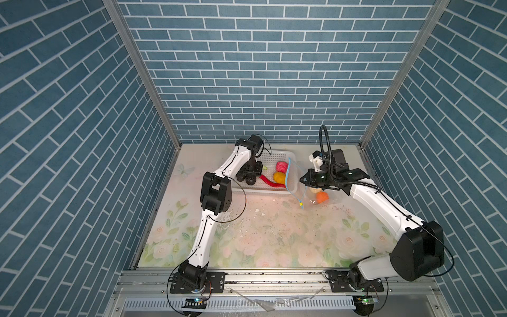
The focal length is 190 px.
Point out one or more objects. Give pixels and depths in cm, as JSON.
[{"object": "aluminium base rail", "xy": [138, 293], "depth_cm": 73.6}]
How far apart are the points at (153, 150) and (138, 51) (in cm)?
44.6
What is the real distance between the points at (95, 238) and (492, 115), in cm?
129.2
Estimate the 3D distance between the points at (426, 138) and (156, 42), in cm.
119.0
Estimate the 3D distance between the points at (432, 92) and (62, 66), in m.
1.25
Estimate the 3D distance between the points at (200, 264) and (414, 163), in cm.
95.3
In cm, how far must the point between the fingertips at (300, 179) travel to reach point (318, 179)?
12.4
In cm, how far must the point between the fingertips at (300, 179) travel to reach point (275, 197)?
21.2
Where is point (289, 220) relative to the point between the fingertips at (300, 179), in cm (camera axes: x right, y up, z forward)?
-3.4, -20.1, 7.9
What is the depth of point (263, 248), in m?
0.84
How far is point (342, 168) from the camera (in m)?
0.65
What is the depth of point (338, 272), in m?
0.77
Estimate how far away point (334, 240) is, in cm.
86.2
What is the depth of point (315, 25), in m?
0.77
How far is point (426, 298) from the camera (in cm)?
73.2
